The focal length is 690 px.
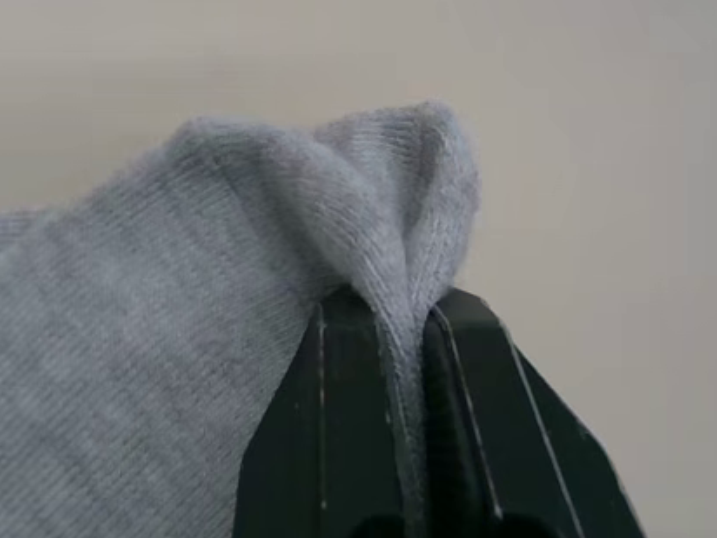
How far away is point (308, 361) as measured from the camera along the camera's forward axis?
0.234ft

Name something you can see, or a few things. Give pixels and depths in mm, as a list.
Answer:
- grey socks (107, 352): 86 mm

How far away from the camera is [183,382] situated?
3.38 inches

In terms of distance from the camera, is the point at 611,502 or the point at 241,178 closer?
the point at 611,502

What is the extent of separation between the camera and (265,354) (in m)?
0.087

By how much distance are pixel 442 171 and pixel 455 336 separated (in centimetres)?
2.8

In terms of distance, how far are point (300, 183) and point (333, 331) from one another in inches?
0.92

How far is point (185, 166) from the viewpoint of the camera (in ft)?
0.307

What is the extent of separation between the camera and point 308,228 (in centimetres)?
8.7

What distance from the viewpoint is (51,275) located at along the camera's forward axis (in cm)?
8.7

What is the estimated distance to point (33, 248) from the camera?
0.089m

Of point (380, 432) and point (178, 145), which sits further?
point (178, 145)

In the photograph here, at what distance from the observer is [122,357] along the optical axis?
0.086 metres

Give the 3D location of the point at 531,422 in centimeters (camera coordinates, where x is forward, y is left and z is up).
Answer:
(6.6, -1.6, -1.4)

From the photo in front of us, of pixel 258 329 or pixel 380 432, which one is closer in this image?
pixel 380 432

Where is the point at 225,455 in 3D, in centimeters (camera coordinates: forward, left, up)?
(8.1, 1.6, -2.2)
